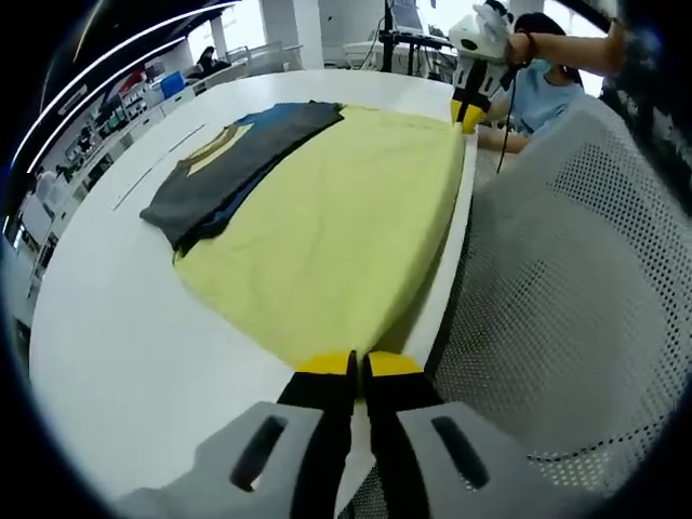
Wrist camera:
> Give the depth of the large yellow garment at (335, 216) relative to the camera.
19.1 centimetres
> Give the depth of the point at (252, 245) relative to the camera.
17.8 centimetres
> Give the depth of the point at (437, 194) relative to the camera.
19.3 centimetres
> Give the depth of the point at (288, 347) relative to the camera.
13.2 centimetres
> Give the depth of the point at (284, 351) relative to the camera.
13.2 centimetres
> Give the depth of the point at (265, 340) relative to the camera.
13.7 centimetres
